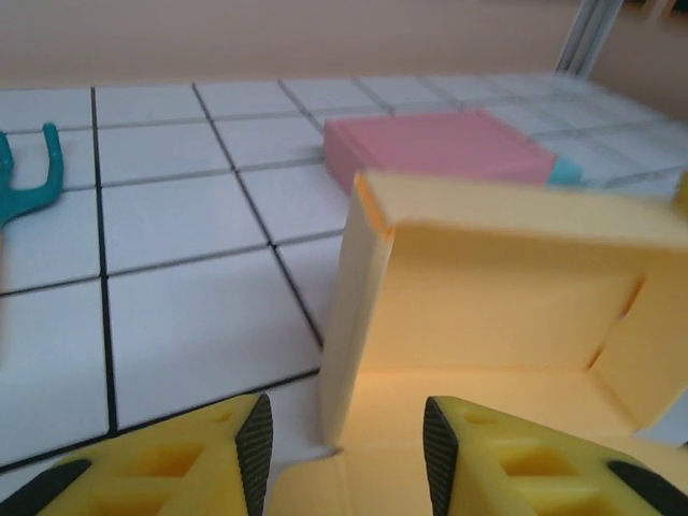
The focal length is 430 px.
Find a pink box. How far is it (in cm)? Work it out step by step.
Location: (469, 144)
Opposite edges: (325, 155), (538, 145)
Apparent size = √((538 − 325)² + (155 − 145)²) = 213 px
Real size ≈ 17.4 cm
Depth = focal length × real size ÷ apparent size = 430 × 17.4 ÷ 213 = 35.1 cm
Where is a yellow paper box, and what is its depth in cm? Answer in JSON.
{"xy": [531, 303], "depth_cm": 19.5}
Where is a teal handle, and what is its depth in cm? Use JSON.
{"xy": [17, 203], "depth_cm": 27.1}
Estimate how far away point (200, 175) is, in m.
0.333
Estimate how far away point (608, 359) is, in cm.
21.2
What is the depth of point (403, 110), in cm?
48.6
